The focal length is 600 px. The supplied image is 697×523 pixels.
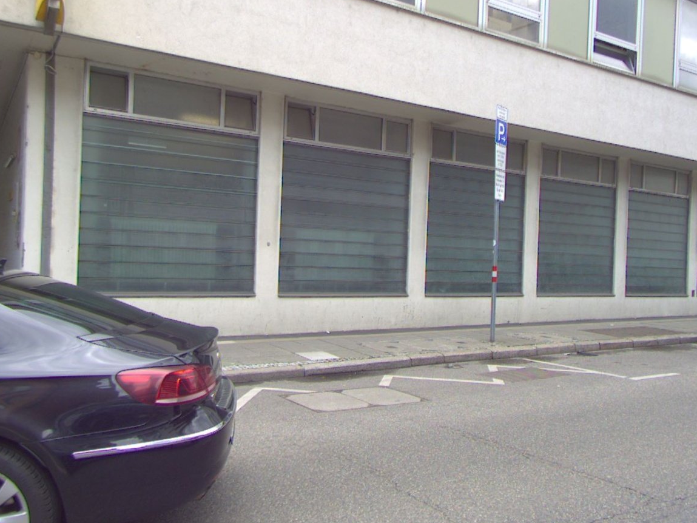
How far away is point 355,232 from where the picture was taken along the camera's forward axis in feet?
38.5

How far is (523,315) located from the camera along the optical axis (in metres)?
14.2

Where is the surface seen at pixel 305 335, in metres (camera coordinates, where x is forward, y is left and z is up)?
(10.27, 0.76, -1.22)

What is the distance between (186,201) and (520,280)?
8.09 m

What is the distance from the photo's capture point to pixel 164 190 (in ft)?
30.5

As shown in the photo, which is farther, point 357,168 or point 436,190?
point 436,190

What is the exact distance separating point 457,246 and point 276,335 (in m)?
5.06

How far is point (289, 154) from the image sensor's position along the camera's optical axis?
415 inches

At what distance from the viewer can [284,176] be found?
1052 centimetres

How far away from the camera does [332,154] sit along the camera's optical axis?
36.4ft

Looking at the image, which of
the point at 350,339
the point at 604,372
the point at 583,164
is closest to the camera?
the point at 604,372

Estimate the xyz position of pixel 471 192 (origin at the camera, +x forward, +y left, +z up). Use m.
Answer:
(13.19, -2.60, 1.45)

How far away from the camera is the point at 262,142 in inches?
401

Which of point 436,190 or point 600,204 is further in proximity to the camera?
point 600,204

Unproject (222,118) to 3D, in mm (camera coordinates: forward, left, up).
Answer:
(9941, 2142, 2344)

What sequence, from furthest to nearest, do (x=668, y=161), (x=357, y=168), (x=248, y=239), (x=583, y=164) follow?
(x=668, y=161) > (x=583, y=164) > (x=357, y=168) > (x=248, y=239)

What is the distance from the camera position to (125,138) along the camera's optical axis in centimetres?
895

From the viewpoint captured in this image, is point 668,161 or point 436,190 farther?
point 668,161

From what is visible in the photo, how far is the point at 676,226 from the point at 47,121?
1655 centimetres

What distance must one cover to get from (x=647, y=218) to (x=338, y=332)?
35.5 feet

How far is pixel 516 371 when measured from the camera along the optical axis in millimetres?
8559

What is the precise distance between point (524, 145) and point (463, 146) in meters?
1.75

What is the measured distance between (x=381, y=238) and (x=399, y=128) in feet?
7.34
